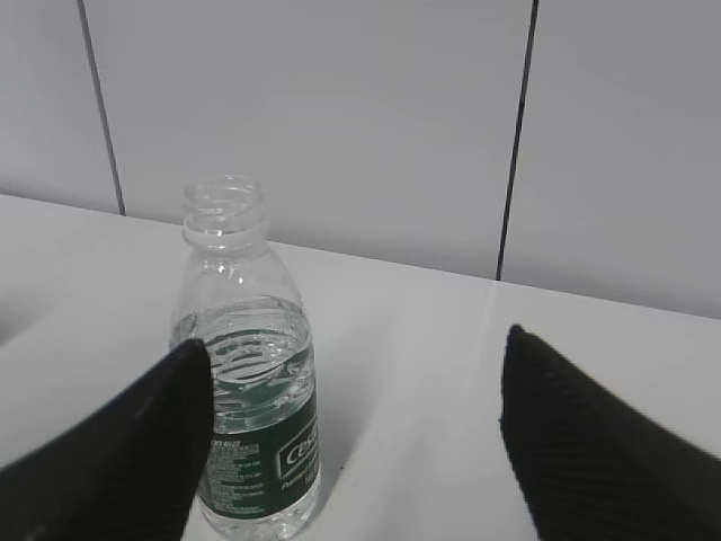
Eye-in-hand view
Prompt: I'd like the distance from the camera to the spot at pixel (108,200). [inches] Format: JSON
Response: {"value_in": 24.1}

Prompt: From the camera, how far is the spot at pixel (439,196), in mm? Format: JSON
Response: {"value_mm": 484}

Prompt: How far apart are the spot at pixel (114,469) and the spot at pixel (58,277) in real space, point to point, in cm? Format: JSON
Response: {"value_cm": 48.1}

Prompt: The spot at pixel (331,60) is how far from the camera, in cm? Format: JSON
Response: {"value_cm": 45.7}

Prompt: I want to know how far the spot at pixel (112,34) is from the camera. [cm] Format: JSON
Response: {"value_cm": 51.2}

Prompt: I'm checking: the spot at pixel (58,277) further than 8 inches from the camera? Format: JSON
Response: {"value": true}

